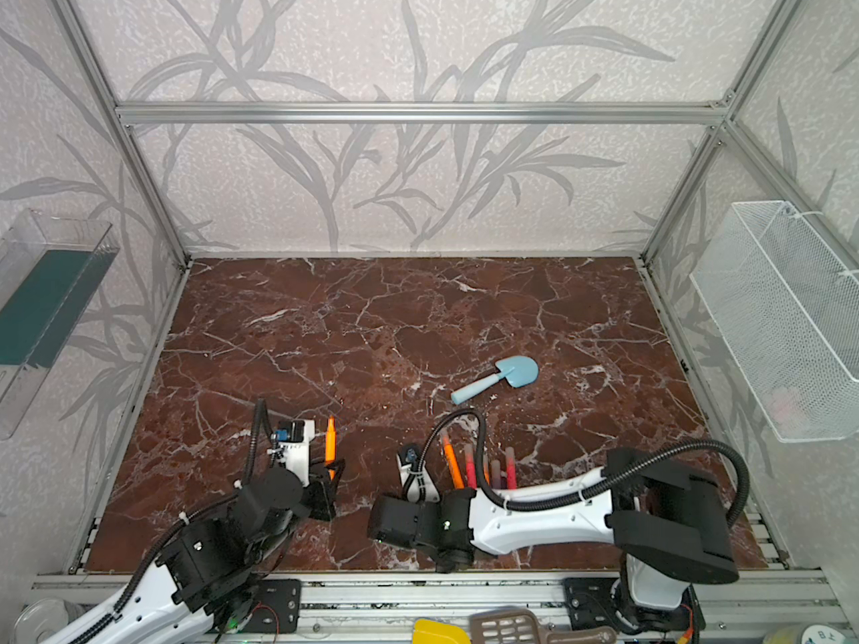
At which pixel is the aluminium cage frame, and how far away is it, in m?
(438, 590), 0.779 m
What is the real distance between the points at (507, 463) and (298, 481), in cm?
43.8
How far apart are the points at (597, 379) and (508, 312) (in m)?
0.237
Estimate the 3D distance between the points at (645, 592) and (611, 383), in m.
0.467
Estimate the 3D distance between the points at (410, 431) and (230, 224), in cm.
67.0
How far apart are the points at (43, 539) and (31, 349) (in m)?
0.403
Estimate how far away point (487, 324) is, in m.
1.110
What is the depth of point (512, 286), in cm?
117.9
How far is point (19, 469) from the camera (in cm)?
75.2
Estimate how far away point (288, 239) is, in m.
1.250
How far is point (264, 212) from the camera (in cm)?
118.3
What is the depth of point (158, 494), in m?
0.869
